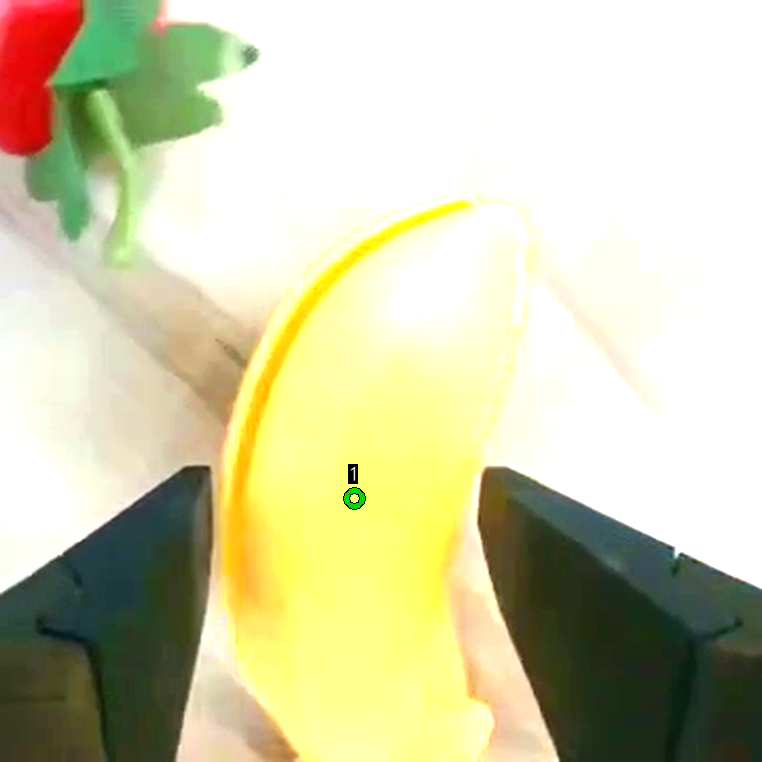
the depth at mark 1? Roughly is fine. 9 cm.
